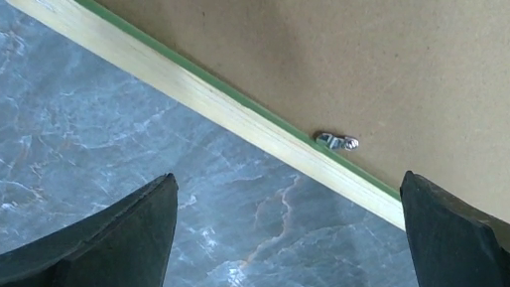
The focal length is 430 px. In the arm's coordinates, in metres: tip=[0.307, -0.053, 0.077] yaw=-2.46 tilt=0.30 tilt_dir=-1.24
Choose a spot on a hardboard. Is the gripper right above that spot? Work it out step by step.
Hardboard: pixel (468, 27)
Going straight down, the gripper lands at: (275, 87)
Gap right in the picture ~ 0.091 m
Gap up in the picture ~ 0.027 m
Picture right, in the arm's axes = (cos(yaw), sin(yaw)) = (cos(-2.46), sin(-2.46)) = (-0.777, -0.630)
Picture up, in the arm's axes = (-sin(yaw), cos(yaw)) = (0.630, -0.777)
Move = gap right * picture right + gap up * picture up = 0.091 * (-0.777, -0.630) + 0.027 * (0.630, -0.777) = (-0.054, -0.078) m
Goal = tip + move = (0.307, -0.053) + (-0.054, -0.078) = (0.253, -0.131) m
Distance to move = sqrt((-0.054)**2 + (-0.078)**2) = 0.095 m
Lined up (within 0.02 m)? 0.095 >= 0.02, so no
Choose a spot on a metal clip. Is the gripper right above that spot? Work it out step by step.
Metal clip: pixel (336, 142)
Going straight down, the gripper lands at: (275, 87)
Gap right in the picture ~ 0.031 m
Gap up in the picture ~ -0.036 m
Picture right, in the arm's axes = (cos(yaw), sin(yaw)) = (cos(-2.46), sin(-2.46)) = (-0.777, -0.630)
Picture up, in the arm's axes = (-sin(yaw), cos(yaw)) = (0.630, -0.777)
Move = gap right * picture right + gap up * picture up = 0.031 * (-0.777, -0.630) + (-0.036) * (0.630, -0.777) = (-0.047, 0.008) m
Goal = tip + move = (0.307, -0.053) + (-0.047, 0.008) = (0.260, -0.045) m
Distance to move = sqrt((-0.047)**2 + 0.008**2) = 0.048 m
Lined up (within 0.02 m)? 0.048 >= 0.02, so no
